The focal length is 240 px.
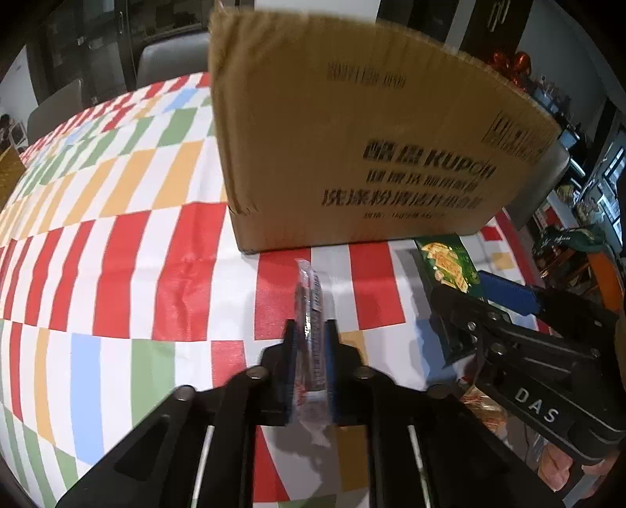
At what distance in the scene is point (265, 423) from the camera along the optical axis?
68 millimetres

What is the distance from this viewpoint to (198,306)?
147mm

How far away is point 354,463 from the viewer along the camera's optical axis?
0.110 meters

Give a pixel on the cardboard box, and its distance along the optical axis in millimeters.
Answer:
(352, 140), 96 millimeters

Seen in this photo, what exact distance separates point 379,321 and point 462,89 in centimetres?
14.8

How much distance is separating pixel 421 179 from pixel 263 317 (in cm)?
13.0

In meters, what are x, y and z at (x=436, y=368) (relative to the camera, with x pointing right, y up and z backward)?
(0.090, -0.074, -0.144)

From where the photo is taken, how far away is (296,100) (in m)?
0.074

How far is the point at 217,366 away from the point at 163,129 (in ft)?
1.022

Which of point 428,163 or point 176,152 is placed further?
point 176,152

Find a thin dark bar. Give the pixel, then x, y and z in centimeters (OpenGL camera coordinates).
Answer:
[309, 312], at (0.0, -2.5, -12.8)

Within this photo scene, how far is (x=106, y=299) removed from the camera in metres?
0.136

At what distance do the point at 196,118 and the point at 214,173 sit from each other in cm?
14.1

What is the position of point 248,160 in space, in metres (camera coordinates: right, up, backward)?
(-0.027, 0.046, -0.096)

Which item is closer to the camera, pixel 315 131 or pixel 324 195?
pixel 315 131

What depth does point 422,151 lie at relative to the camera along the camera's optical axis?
10.5 centimetres

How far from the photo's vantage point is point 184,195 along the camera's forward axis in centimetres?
19.1

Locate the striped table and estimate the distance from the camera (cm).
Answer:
(124, 242), 16.1 cm

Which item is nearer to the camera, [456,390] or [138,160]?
[456,390]

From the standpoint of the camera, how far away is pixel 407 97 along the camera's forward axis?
3.00 inches
